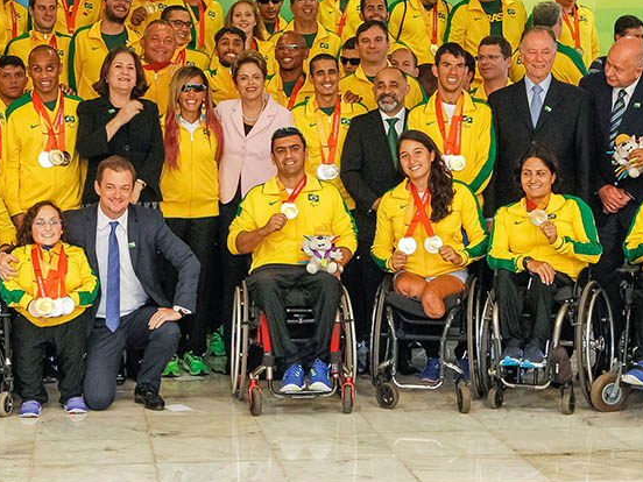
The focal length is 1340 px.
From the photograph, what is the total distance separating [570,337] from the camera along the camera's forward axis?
20.2ft

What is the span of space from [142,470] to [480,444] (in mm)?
1329

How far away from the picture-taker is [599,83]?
6.63m

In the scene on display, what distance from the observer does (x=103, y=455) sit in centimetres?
495

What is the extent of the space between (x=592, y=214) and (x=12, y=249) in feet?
8.46

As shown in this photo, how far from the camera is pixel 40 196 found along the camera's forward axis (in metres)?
6.22

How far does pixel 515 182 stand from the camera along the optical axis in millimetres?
6425

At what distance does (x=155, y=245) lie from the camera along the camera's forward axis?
5934 mm

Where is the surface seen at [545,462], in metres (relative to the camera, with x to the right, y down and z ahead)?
(0.80, 0.80, 4.93)

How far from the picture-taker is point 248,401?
584 cm

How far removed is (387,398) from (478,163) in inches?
52.1

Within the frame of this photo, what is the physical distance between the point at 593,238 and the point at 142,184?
2.05 m

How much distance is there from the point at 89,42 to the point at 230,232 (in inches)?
74.2

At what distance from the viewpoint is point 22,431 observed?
17.5 feet

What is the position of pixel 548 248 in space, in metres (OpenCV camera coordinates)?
(0.98, 0.03, 5.94)

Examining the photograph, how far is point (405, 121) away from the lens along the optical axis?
21.8 feet

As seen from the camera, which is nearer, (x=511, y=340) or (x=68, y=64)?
(x=511, y=340)

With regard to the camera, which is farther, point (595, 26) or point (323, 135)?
point (595, 26)

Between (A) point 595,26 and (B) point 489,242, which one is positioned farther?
(A) point 595,26

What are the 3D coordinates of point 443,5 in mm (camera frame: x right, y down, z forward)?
(764, -1491, 8587)

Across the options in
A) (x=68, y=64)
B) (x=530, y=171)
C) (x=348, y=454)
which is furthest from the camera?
(x=68, y=64)

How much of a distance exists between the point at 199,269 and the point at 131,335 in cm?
44

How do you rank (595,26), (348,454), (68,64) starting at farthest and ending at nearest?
(595,26), (68,64), (348,454)
